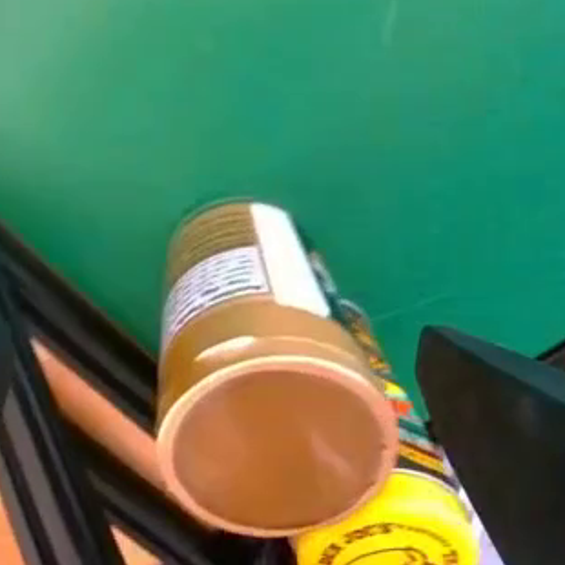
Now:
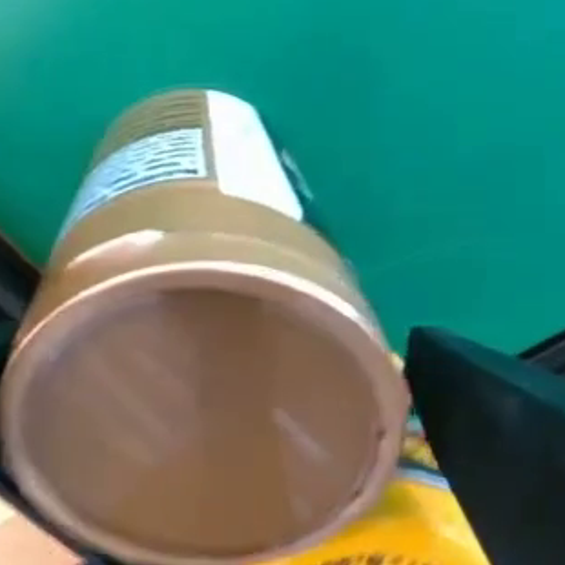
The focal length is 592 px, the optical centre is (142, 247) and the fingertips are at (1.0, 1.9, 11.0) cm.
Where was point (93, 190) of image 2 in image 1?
[191, 297]
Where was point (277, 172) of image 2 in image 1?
[310, 278]
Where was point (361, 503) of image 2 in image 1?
[372, 491]
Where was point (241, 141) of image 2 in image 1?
[283, 255]
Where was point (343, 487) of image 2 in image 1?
[359, 481]
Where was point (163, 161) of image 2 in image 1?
[236, 277]
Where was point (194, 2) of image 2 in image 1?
[238, 141]
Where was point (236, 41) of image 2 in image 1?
[270, 165]
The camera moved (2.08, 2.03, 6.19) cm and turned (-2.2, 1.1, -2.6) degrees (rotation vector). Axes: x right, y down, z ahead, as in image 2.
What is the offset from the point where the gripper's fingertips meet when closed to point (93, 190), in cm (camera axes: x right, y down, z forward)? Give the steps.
Match in image 1: (191, 297)
Lens distortion: small
Without the rotation = (191, 297) rotated by (2.2, -1.1, 2.6) degrees = (178, 276)
Parallax in y = 276 - 190 = 86 px
Pixels from centre = 276 - 247 = 29 px
Depth = (focal length · move down - pixels from centre · move ahead) / parallax = (592 · 2.03 - 29 · 6.19) / 86 = (1201.76 - 179.51) / 86 = 1022.25 / 86 = 11.9 cm
Right of the camera = (x - centre x) · depth / focal length = (93 - 142) · 11.9 / 592 = -1.0 cm
Down from the camera = (y - centre y) · depth / focal length = (190 - 247) · 11.9 / 592 = -1.1 cm
Offset = (right, down, depth) - fingertips = (-1.0, -1.1, 11.9) - (1.0, 1.9, 11.0) = (-2.0, -3.0, 0.9) cm
Between the fingers? no
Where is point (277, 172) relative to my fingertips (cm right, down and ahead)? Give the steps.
Match in image 1: (310, 278)
Lens distortion: small
Without the rotation = (310, 278) rotated by (2.2, -1.1, 2.6) degrees = (296, 262)
Parallax in y = 262 - 172 = 90 px
Pixels from centre = 262 - 247 = 15 px
Depth = (focal length · move down - pixels from centre · move ahead) / parallax = (592 · 2.03 - 15 · 6.19) / 90 = (1201.76 - 92.85) / 90 = 1108.91 / 90 = 12.3 cm
Right of the camera = (x - centre x) · depth / focal length = (277 - 142) · 12.3 / 592 = 2.8 cm
Down from the camera = (y - centre y) · depth / focal length = (172 - 247) · 12.3 / 592 = -1.6 cm
Offset = (right, down, depth) - fingertips = (2.8, -1.6, 12.3) - (1.0, 1.9, 11.0) = (1.8, -3.5, 1.3) cm
Between the fingers? no
